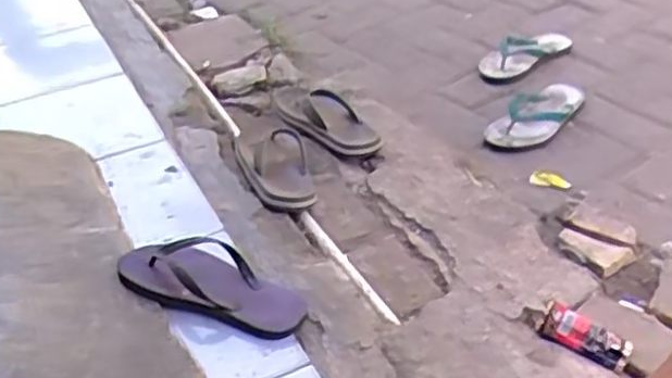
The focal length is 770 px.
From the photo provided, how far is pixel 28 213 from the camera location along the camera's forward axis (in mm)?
1133

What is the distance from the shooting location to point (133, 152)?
1336mm

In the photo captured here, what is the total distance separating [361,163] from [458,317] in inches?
16.04

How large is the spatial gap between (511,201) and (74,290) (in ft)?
2.206

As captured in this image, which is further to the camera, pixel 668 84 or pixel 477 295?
pixel 668 84

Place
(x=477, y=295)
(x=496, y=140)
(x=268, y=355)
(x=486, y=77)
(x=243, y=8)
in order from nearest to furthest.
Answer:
1. (x=268, y=355)
2. (x=477, y=295)
3. (x=496, y=140)
4. (x=486, y=77)
5. (x=243, y=8)

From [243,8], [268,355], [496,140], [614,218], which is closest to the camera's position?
[268,355]

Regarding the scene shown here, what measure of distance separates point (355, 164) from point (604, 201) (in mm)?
406

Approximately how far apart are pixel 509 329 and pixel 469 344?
0.065m

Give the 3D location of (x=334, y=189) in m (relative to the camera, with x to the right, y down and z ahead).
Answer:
(-0.003, 0.001, 1.254)

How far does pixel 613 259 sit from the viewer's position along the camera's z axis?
1110 millimetres

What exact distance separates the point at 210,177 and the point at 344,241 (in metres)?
0.265

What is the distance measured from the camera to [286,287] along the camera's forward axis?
1.023 m

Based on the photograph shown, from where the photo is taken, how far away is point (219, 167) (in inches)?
50.99

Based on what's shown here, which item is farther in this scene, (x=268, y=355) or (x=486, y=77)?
(x=486, y=77)

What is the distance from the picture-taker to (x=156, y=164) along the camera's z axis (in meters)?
1.286

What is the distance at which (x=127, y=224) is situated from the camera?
1.155m

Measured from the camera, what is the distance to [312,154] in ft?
4.378

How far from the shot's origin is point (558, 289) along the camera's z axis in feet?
3.471

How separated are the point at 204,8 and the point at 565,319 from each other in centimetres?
130.0

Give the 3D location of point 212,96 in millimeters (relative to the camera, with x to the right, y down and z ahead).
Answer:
(-250, -188, 1557)

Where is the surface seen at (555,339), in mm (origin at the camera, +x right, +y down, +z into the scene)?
(273, 188, 967)

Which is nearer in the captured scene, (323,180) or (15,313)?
(15,313)
